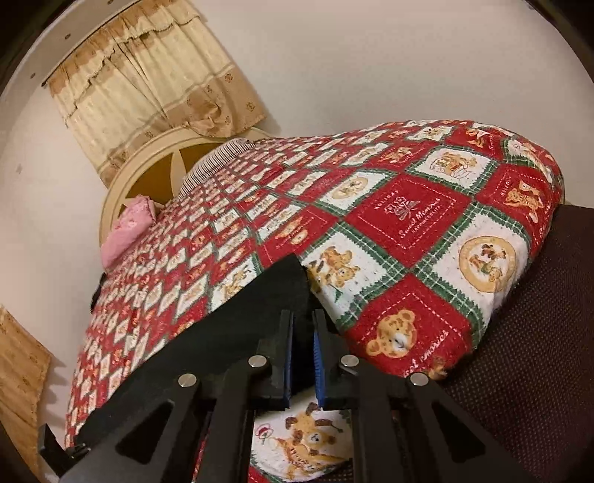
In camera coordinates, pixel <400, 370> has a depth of 4.5 in.
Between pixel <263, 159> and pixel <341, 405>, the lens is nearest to pixel <341, 405>.
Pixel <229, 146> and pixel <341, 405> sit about 64.4 in from each other.
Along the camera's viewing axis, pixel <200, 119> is 57.5 in out.
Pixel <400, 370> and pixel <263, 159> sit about 36.8 in from each other.
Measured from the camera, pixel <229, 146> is 54.8 in away.
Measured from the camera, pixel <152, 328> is 14.3 in away.
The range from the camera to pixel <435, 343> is 4.4 in.
